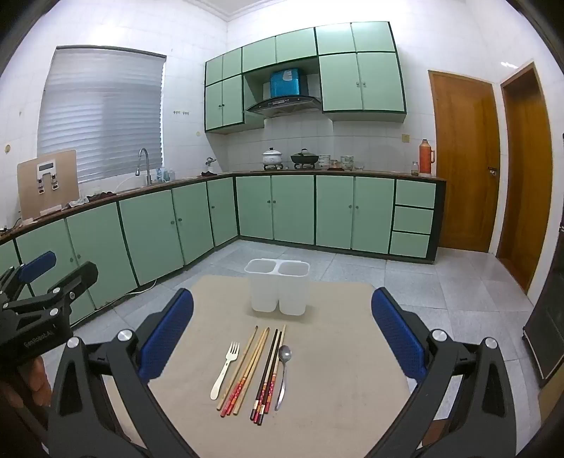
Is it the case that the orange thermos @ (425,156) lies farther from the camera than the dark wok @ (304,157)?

No.

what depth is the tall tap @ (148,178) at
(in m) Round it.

1.8m.

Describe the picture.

A robot's view of a kitchen with green cabinets, where a fork, a spoon, several thin sticks and a white two-compartment container sit on a beige surface between blue-padded gripper fingers.

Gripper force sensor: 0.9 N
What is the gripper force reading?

0.9 N

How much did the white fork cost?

Can't tell from a photo.

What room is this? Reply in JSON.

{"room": "kitchen"}

